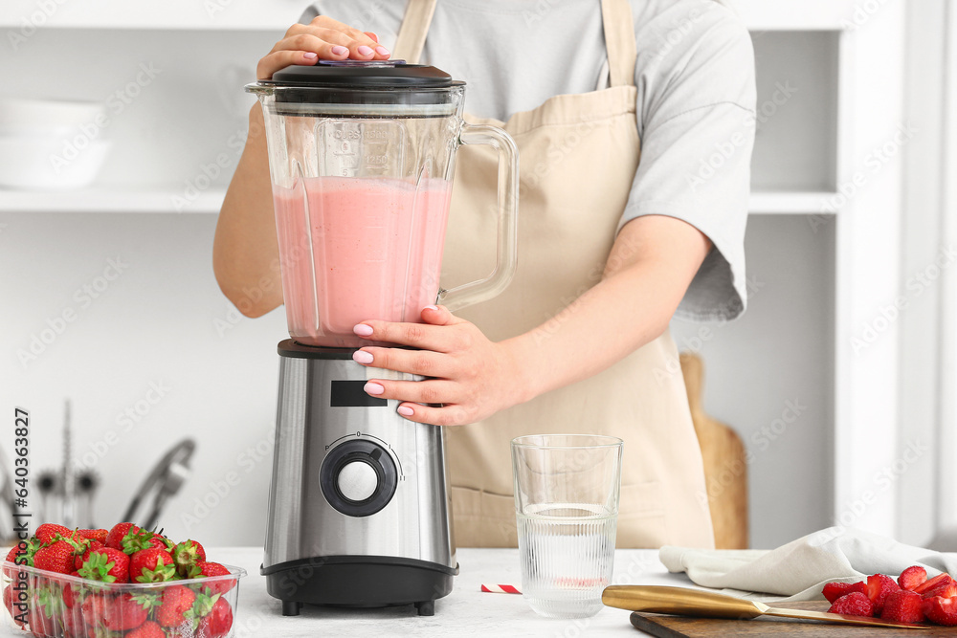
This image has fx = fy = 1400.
Compare the depth of pixel [686, 215] and the glass blender jar. Which is farther? Answer: Pixel [686, 215]
Camera distance of the black blender lid at [363, 76]? Report lengths in cm. Answer: 95.8 centimeters
the depth at pixel [412, 242]? Report lengths in cm. Answer: 102.5 centimeters
the knife or pixel [743, 129] nearer to camera Answer: The knife
How much distance separates the camera from the glass of water at [566, 518]? Report lengths in cm. Answer: 98.7 centimeters
For this image, determine the depth of pixel [316, 384]. Report lengths in cm. Answer: 99.1 centimeters
What is the distance between the knife at [719, 605] and the black blender lid at [363, 76], measured point to point? Report lengths in cm. Answer: 43.5 centimeters
